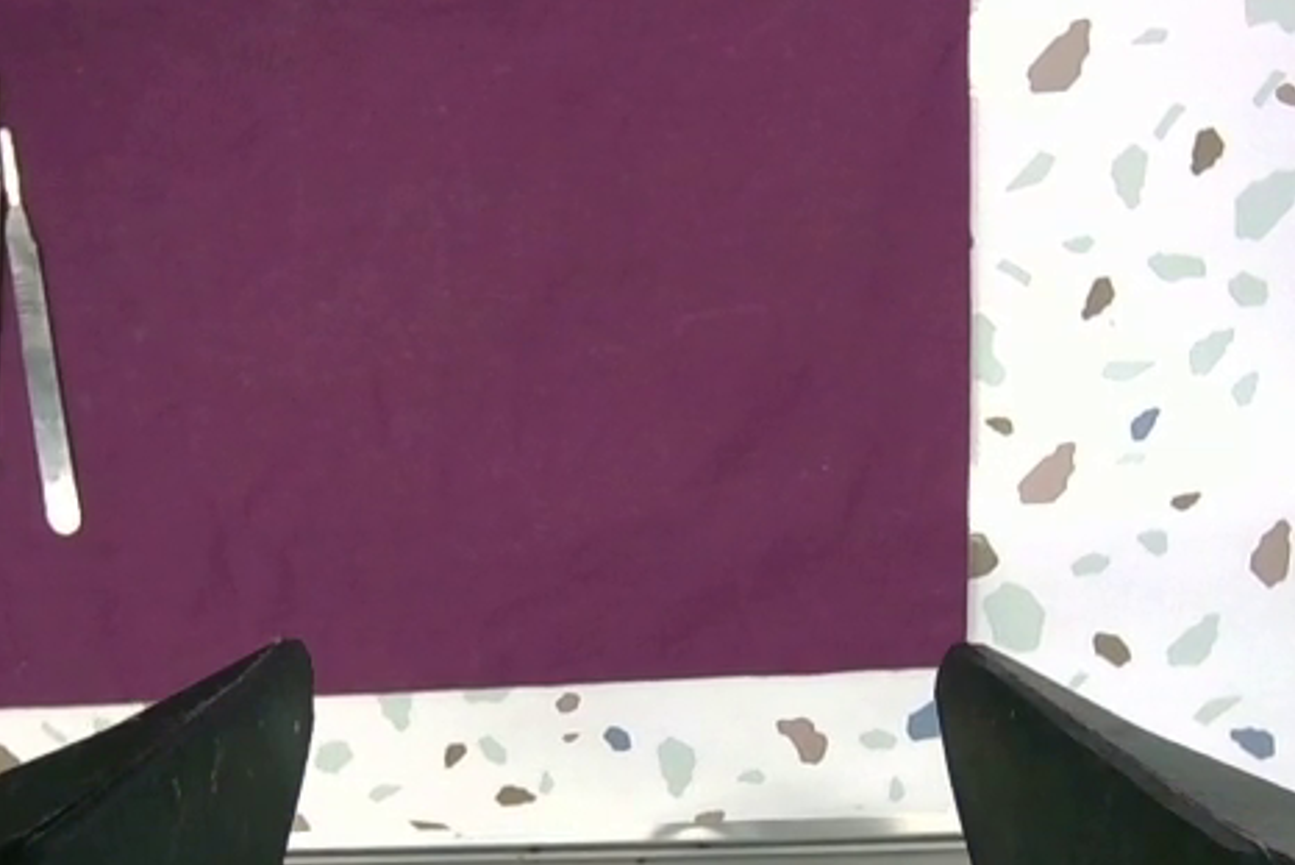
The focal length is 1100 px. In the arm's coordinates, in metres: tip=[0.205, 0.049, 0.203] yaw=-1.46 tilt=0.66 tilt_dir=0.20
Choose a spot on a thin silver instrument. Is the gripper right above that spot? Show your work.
Thin silver instrument: at (20, 243)
Spot straight below the gripper: (676, 460)
Offset right in the image ≈ -0.202 m
Offset up in the image ≈ 0.067 m
Image right, in the arm's axes = (cos(yaw), sin(yaw)) = (cos(-1.46), sin(-1.46)) = (0.111, -0.994)
Image up, in the arm's axes = (-sin(yaw), cos(yaw)) = (0.994, 0.111)
Move = offset right × image right + offset up × image up = -0.202 × (0.111, -0.994) + 0.067 × (0.994, 0.111) = (0.044, 0.208) m
New position = tip + move = (0.205, 0.049) + (0.044, 0.208) = (0.249, 0.257) m
Distance to move = √(0.044² + 0.208²) = 0.213 m
Lined up (within 0.02 m)? 0.213 ≥ 0.02, so no
